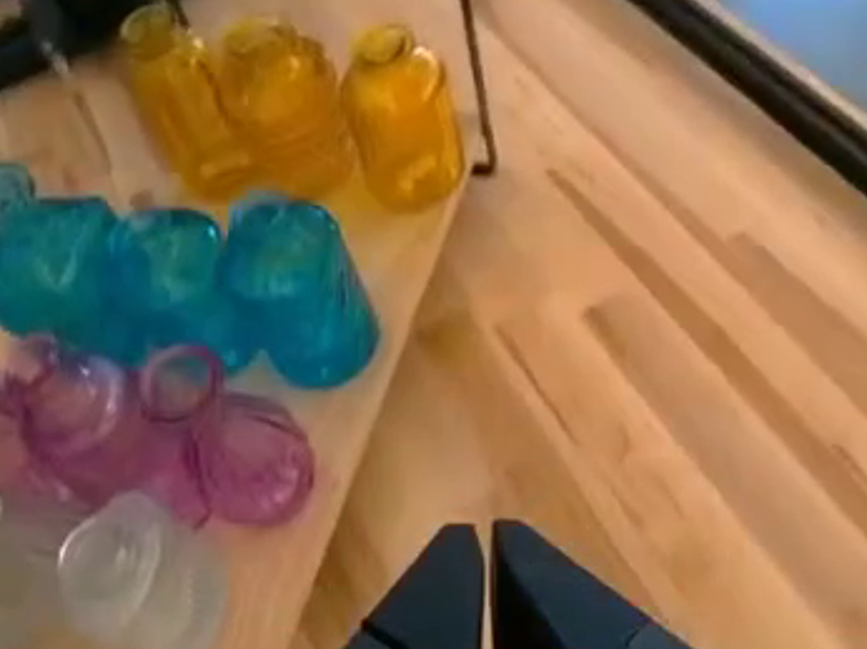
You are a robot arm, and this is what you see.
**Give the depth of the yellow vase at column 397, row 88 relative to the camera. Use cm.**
43.8 centimeters

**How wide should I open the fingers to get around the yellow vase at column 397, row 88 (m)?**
0.059 meters

